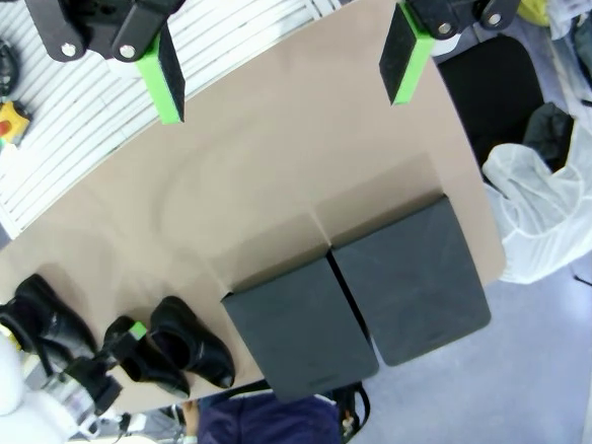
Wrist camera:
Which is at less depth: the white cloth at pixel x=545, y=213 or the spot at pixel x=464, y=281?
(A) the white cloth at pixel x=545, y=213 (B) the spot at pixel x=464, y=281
(B) the spot at pixel x=464, y=281

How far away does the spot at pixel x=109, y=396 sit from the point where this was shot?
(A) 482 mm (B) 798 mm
(A) 482 mm

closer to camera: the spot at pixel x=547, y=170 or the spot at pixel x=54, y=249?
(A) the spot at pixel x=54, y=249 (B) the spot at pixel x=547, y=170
(A) the spot at pixel x=54, y=249

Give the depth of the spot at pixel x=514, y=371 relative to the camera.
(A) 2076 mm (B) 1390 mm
(A) 2076 mm

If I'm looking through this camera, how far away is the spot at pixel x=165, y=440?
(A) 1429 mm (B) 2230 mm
(B) 2230 mm

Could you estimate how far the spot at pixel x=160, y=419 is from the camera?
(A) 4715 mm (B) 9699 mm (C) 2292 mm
(C) 2292 mm

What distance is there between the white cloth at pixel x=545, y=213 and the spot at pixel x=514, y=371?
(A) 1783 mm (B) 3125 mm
(A) 1783 mm

